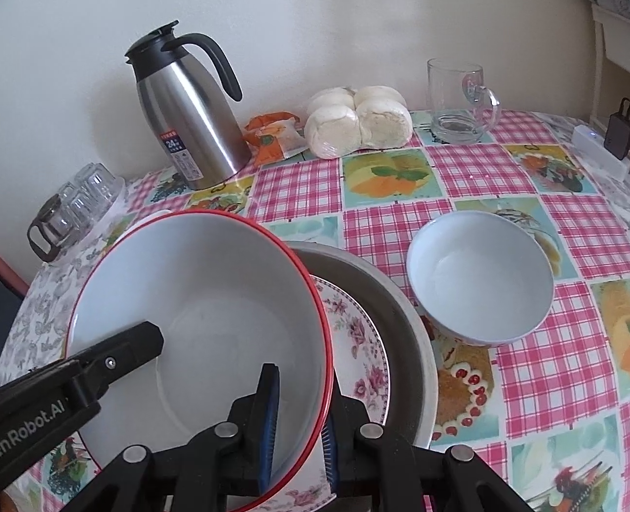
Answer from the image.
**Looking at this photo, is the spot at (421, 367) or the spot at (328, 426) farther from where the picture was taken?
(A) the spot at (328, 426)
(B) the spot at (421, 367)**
(B)

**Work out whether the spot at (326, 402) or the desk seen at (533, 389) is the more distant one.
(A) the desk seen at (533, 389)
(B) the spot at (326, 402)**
(A)

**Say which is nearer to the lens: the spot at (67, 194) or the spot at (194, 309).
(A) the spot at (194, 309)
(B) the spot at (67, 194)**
(A)

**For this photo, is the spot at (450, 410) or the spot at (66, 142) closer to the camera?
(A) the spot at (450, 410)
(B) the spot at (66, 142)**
(A)

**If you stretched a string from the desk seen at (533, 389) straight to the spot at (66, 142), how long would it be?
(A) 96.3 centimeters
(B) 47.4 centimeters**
(A)

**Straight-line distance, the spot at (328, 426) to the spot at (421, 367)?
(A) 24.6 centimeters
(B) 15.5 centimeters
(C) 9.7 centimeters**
(C)

